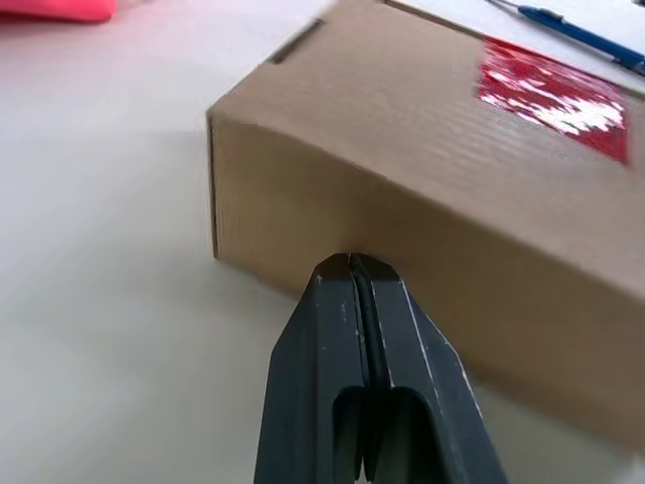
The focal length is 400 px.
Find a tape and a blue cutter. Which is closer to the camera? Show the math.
Tape: pixel (553, 93), depth ≈ 12.2 cm
Blue cutter: pixel (565, 27), depth ≈ 30.0 cm
Depths: 12.2 < 30.0
Closer to the camera: tape
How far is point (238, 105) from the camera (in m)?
0.09
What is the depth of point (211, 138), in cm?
8.9
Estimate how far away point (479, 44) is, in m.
0.14
